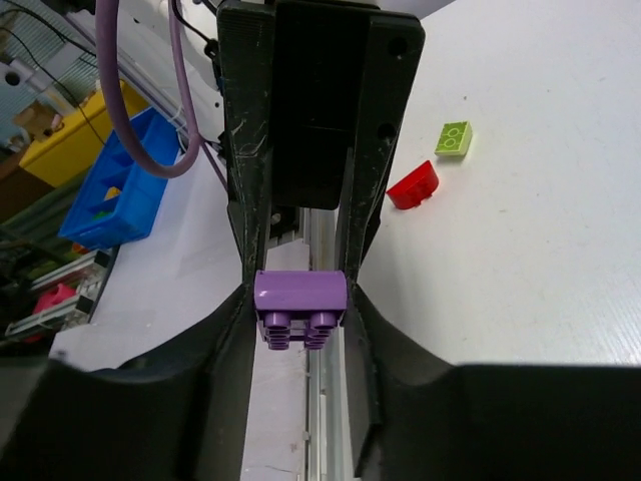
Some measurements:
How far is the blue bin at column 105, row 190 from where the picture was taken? Around 93.0 centimetres.
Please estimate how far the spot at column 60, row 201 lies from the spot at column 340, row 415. Around 405.3 centimetres.
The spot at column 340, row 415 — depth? Around 39.6 centimetres.
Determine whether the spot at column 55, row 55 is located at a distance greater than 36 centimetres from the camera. Yes.
